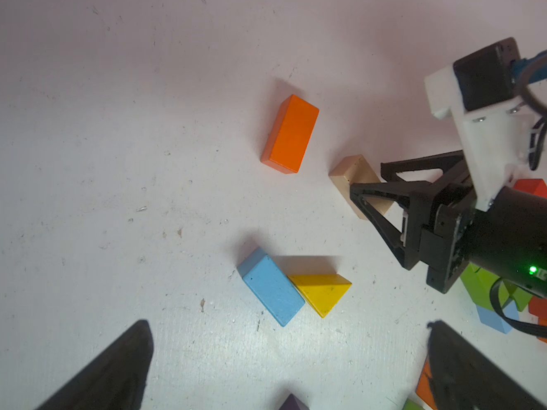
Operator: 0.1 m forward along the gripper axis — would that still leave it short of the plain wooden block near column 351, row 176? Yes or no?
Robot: Yes.
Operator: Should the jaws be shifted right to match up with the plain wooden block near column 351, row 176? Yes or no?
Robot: Yes.
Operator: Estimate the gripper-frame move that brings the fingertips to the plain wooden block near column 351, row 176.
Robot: Right: 0.063 m, down: 0.029 m, forward: 0.175 m.
